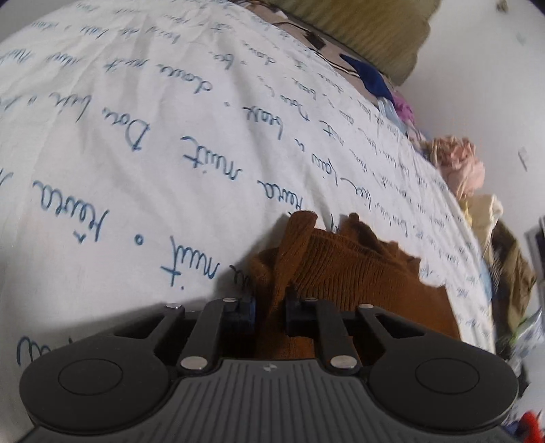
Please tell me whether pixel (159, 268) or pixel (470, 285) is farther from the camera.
pixel (470, 285)
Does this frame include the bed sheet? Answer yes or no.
Yes.
